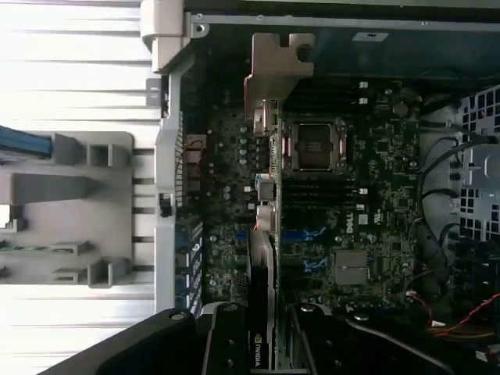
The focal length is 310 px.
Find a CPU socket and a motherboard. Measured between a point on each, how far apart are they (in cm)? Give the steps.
CPU socket: at (318, 142), depth: about 40.0 cm
Motherboard: at (349, 130), depth: about 40.3 cm
Difference across the image: about 4.5 cm
Depth difference = 40.3 - 40.0 = 0.3 cm
Distance = sqrt(difference across the image^2 + depth difference^2) = sqrt(4.5^2 + 0.3^2) = 4.5 cm
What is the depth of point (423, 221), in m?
0.397
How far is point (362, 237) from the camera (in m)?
0.407
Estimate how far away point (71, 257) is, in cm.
41.1
